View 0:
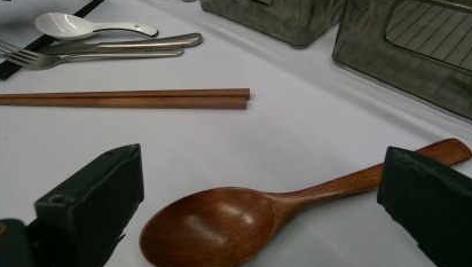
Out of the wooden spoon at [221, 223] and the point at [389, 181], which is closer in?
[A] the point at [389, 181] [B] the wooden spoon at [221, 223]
A
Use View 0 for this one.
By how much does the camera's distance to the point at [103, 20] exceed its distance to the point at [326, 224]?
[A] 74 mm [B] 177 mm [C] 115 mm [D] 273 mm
B
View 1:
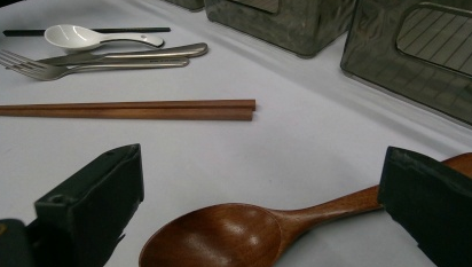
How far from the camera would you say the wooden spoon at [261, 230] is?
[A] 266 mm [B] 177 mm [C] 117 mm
C
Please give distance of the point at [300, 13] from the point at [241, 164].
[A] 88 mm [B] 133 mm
B
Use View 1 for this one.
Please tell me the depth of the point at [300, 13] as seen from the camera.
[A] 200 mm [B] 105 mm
A
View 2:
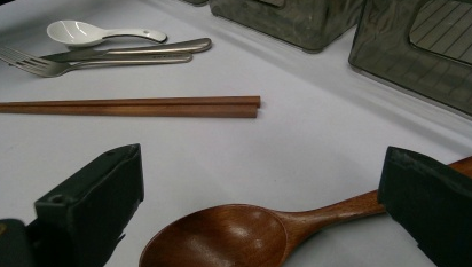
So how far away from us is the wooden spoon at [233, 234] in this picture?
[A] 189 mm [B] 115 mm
B
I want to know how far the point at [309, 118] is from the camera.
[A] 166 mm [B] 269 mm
A
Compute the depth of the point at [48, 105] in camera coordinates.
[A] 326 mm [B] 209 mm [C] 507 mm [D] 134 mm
B
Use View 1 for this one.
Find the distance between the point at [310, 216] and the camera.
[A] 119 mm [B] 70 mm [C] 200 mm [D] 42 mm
A
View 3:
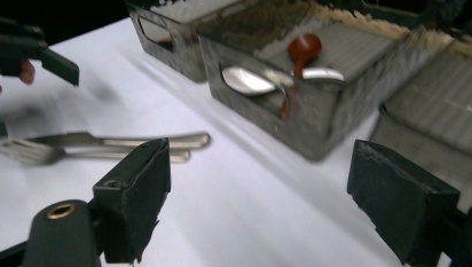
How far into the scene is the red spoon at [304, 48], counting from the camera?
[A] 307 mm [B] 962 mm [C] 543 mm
A
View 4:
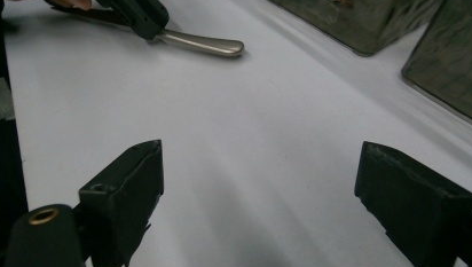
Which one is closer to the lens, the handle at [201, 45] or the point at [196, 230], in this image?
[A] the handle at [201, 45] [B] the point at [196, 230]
B
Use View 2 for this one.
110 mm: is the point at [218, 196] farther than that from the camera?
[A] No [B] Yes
B
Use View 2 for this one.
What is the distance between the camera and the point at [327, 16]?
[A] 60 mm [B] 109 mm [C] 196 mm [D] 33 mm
C
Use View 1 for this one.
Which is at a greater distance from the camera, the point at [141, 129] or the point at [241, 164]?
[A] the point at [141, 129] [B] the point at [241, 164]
A
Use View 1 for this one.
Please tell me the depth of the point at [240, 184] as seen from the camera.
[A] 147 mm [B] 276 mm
A
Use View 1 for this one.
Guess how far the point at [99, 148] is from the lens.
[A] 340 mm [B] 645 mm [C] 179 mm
C
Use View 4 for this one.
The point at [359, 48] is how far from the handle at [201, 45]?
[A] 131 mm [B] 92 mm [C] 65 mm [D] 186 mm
A
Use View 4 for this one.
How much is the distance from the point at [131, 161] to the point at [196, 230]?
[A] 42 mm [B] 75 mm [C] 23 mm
B
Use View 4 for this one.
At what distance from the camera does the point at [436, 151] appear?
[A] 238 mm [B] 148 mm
B
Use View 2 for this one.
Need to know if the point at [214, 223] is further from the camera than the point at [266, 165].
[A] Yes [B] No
B
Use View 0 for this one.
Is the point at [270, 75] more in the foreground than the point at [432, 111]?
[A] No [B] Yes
A
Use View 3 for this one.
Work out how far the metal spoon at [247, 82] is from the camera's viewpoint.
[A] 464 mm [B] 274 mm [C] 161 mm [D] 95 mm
B
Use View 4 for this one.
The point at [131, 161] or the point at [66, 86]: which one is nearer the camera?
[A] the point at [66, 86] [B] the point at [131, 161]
B
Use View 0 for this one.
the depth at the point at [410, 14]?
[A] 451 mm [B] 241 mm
B
